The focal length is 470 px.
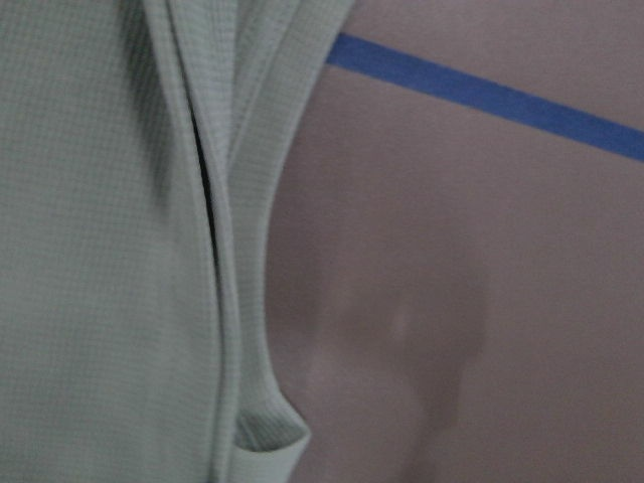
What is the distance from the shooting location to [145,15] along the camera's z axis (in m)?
0.12

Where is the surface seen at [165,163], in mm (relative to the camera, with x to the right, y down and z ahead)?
(-45, -22, 134)

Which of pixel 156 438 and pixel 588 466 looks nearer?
pixel 156 438

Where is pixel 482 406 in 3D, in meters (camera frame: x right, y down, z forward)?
(0.058, 0.061, 0.170)

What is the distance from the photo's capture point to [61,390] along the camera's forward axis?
0.450 ft

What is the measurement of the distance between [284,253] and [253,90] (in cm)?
5.0

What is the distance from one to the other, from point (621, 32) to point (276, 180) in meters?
0.13

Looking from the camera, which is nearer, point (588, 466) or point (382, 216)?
point (382, 216)

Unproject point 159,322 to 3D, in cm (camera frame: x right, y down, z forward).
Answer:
(-5.0, 2.5, 14.1)

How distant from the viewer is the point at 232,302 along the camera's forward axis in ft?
0.46

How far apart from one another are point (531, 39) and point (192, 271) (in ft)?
0.43

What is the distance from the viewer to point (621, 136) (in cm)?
16.5

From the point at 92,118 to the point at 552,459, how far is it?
0.660 ft

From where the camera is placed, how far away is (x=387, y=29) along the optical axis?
0.14 m

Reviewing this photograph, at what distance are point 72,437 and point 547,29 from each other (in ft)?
0.65

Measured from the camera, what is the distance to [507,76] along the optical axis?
6.00 inches

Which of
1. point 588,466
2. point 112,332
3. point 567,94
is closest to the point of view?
point 112,332

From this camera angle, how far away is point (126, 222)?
134mm

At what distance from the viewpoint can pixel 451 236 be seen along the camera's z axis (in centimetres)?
15.7

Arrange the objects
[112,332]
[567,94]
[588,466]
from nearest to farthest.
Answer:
[112,332] → [567,94] → [588,466]

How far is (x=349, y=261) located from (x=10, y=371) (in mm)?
105

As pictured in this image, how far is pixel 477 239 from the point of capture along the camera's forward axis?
0.523 ft
